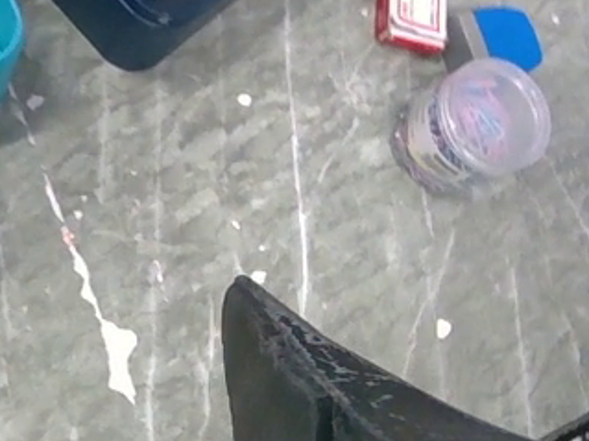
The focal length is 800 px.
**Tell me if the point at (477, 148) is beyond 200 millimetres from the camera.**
Yes.

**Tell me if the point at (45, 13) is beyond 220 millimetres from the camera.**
Yes.

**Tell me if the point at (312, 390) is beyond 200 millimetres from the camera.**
No.

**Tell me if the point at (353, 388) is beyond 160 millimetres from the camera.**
No.

